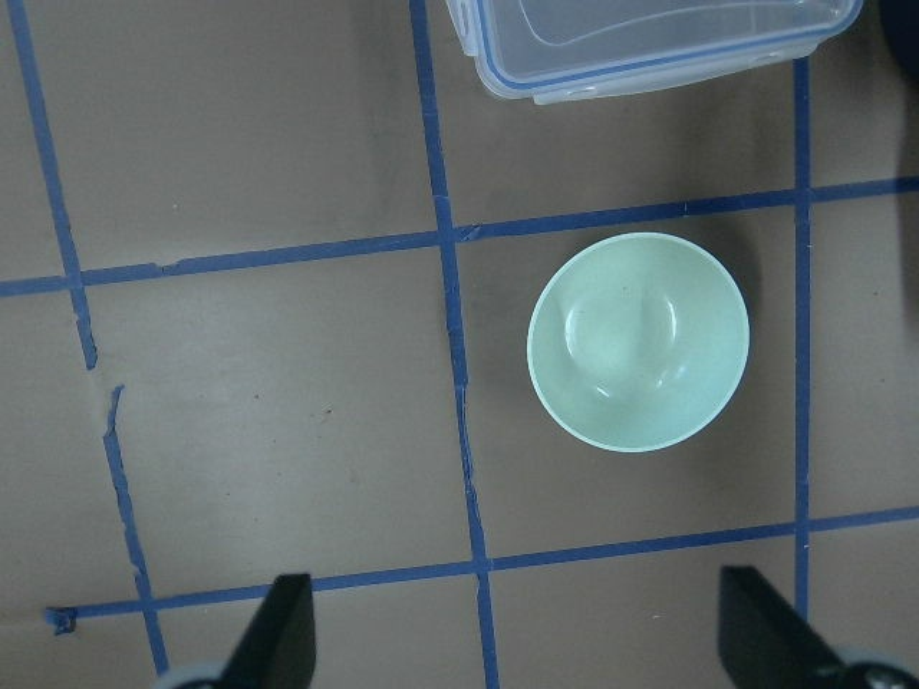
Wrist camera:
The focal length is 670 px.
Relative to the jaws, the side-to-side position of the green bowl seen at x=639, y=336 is 10.7 cm right.
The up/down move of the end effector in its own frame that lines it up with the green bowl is 3.0 cm up.
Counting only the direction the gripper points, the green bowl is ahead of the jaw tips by 29.8 cm.
